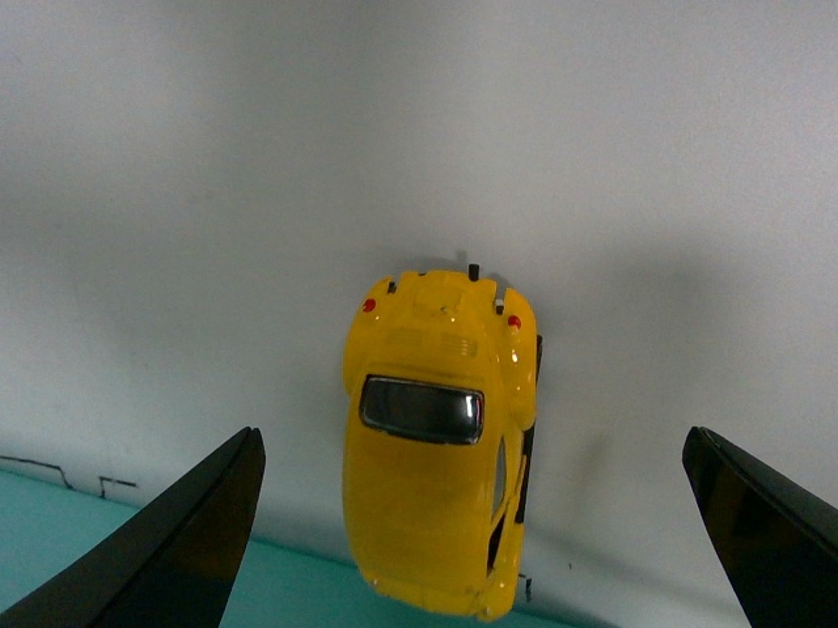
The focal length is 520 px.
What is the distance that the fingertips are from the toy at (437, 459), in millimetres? 10 mm in a straight line.
